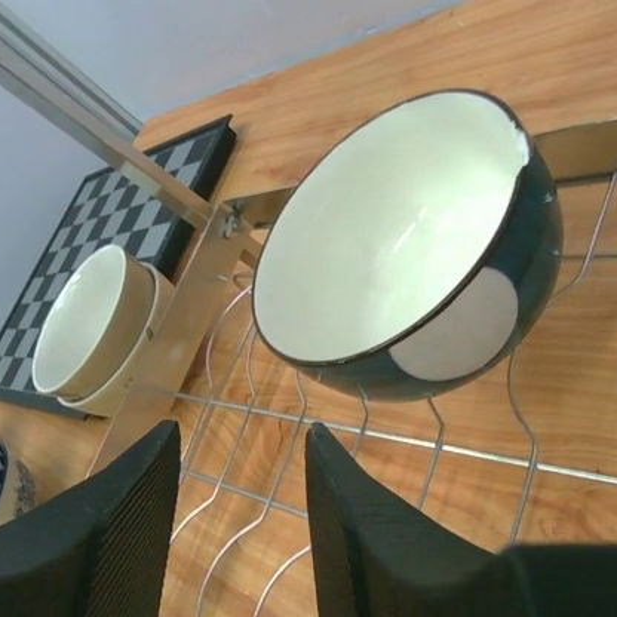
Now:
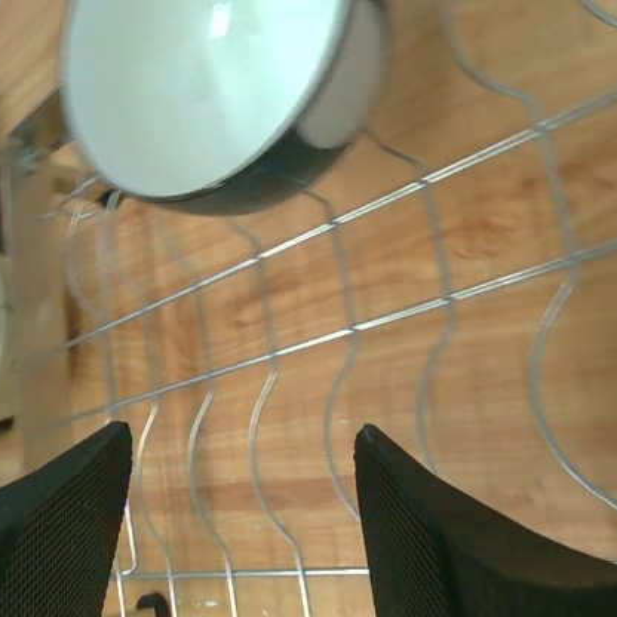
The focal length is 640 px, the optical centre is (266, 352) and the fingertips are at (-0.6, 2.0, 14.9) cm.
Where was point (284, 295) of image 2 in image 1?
[374, 461]
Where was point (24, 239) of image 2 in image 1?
[190, 289]
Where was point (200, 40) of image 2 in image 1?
[388, 249]
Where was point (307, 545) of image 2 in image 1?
out of view
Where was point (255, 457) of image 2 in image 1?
[276, 586]
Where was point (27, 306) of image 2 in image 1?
[165, 340]
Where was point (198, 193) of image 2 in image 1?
[303, 362]
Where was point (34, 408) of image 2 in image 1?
[124, 432]
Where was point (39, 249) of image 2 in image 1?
[198, 302]
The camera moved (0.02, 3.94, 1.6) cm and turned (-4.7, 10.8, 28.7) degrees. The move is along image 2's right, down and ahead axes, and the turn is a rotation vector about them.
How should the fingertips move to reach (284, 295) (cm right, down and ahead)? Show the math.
Same point in image 1: (374, 461)
Lens distortion: small
With the camera's turn undone = (374, 461) rotated by (4.7, -10.8, -28.7) degrees = (282, 374)
Disparity in y = 374 - 295 = 79 px
Pixels from centre = 374 - 352 = 22 px
Depth = (focal length * move down - pixels from centre * move ahead) / disparity = (640 * 3.94 - 22 * 1.6) / 79 = (2521.6 - 35.2) / 79 = 2486.4 / 79 = 31.5 cm
Right of the camera = (x - centre x) * depth / focal length = (284 - 266) * 31.5 / 640 = 0.9 cm
Down from the camera = (y - centre y) * depth / focal length = (295 - 352) * 31.5 / 640 = -2.8 cm
From the fingertips = (right, down, depth) - fingertips = (0.9, -2.8, 31.5) - (-0.6, 2.0, 14.9) = (1.5, -4.8, 16.6) cm
Would closing now pinch that exact spot? no
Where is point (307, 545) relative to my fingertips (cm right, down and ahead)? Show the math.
Same point in image 1: out of view, so can't triangulate
Depth: about 29.2 cm
Right of the camera = (x - centre x) * depth / focal length = (307 - 266) * 29.2 / 640 = 1.9 cm
Down from the camera = (y - centre y) * depth / focal length = (545 - 352) * 29.2 / 640 = 8.8 cm
From the fingertips = (right, down, depth) - fingertips = (1.9, 8.8, 29.2) - (-0.6, 2.0, 14.9) = (2.5, 6.8, 14.3) cm
Would closing now pinch that exact spot? no
